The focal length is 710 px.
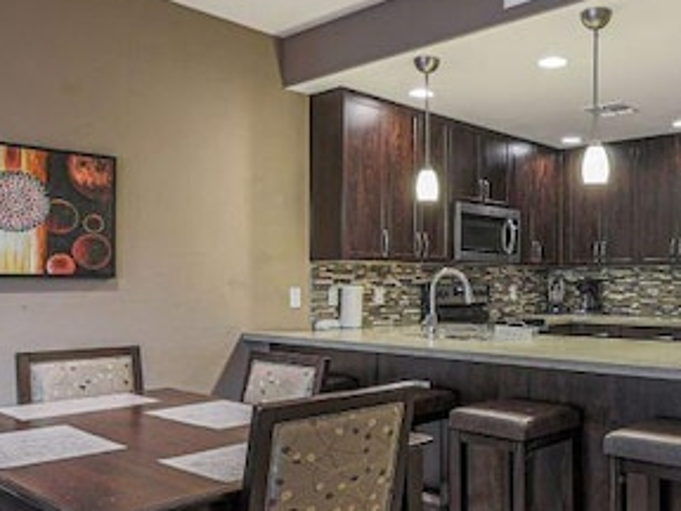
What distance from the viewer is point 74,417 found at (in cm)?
253

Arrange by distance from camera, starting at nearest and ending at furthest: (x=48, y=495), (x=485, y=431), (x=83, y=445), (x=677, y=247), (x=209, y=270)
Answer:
(x=48, y=495), (x=83, y=445), (x=485, y=431), (x=209, y=270), (x=677, y=247)

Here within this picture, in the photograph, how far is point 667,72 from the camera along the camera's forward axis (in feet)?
12.1

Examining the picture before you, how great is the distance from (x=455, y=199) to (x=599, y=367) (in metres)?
2.68

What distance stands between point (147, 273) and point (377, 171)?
1512mm

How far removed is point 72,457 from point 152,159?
7.26ft

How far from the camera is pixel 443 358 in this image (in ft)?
10.6

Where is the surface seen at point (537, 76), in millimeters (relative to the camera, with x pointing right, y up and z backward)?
(1124, 1007, -3919)

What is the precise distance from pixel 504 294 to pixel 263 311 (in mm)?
2372

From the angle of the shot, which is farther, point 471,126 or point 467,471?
point 471,126

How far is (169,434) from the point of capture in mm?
2223

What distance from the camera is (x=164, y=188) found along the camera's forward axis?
3.98 m

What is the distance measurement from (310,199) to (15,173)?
1.68 meters

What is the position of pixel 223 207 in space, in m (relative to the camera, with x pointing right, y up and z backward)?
(-0.62, 0.27, -4.20)

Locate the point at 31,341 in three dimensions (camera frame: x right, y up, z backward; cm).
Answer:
(-136, -40, -354)

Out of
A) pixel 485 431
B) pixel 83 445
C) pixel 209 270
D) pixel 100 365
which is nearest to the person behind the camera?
pixel 83 445

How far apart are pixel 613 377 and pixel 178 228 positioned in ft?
7.94

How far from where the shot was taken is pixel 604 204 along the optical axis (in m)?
5.61

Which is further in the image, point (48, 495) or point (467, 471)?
point (467, 471)

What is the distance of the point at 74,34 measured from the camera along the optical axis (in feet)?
12.2

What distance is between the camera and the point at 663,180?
523 centimetres

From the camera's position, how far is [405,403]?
175cm

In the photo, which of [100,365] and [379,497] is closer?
[379,497]
